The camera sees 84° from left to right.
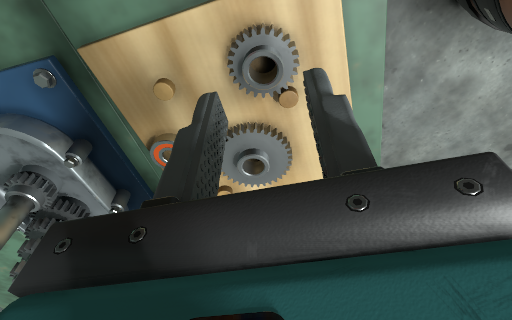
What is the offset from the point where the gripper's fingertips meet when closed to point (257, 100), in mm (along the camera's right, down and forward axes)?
(-3, -10, 56)

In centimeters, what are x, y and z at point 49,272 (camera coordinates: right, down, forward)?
(-4.8, 2.6, 6.6)

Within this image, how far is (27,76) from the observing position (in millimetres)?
196

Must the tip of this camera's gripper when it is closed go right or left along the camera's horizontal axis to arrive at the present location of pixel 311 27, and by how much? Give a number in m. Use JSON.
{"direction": "right", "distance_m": 0.030}

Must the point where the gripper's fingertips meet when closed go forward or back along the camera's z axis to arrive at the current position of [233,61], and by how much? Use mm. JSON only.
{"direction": "forward", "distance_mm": 28}

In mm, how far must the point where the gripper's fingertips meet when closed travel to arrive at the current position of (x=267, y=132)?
67

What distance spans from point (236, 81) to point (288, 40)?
0.041 m

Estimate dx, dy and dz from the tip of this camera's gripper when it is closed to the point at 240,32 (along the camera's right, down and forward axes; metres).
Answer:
(-0.013, -0.045, 0.026)

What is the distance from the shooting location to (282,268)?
5.3cm

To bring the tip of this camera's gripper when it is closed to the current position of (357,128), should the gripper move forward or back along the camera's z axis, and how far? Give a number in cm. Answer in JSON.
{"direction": "back", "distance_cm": 5.3}

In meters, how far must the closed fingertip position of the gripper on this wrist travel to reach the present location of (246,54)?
0.040

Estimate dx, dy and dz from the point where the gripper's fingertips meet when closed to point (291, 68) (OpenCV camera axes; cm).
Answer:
(1.8, -2.5, 3.1)

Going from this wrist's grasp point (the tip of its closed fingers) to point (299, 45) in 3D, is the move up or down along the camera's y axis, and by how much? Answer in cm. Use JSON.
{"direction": "up", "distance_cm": 3.9}

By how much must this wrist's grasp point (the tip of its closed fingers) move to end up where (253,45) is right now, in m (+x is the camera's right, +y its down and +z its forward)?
(-0.005, -0.036, 0.022)

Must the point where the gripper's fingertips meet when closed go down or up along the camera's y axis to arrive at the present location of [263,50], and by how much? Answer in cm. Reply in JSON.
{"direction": "up", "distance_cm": 3.1}

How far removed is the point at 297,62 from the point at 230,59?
0.042 metres

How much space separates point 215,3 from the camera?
16.5 centimetres

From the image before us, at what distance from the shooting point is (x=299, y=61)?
0.611ft

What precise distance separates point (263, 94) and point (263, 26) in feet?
0.139

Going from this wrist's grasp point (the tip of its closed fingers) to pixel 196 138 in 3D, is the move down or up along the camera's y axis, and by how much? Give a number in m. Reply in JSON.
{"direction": "down", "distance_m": 0.023}
